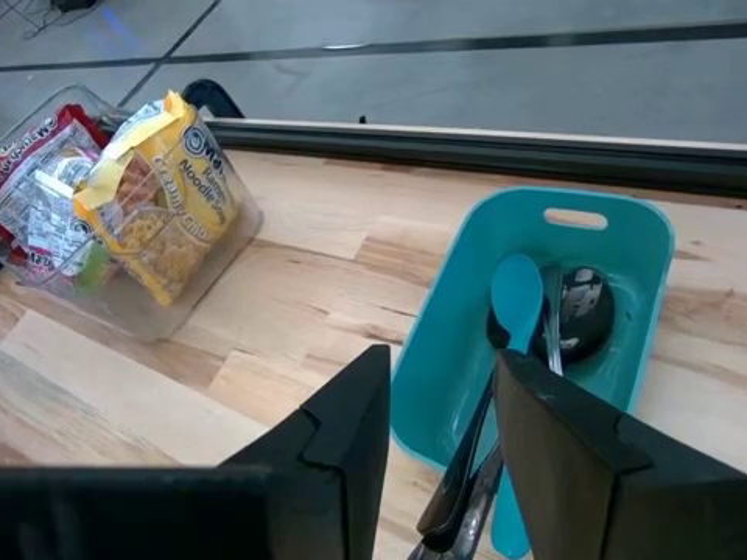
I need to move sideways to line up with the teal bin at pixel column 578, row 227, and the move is 9 cm right.
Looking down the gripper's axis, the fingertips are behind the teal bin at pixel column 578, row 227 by 18 cm.
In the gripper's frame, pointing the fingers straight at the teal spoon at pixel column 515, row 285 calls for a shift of 6 cm right and 5 cm down.
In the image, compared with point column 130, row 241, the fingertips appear lower.
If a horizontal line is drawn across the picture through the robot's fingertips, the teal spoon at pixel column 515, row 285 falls above it.
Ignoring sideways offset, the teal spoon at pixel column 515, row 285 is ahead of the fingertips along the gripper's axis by 18 cm.
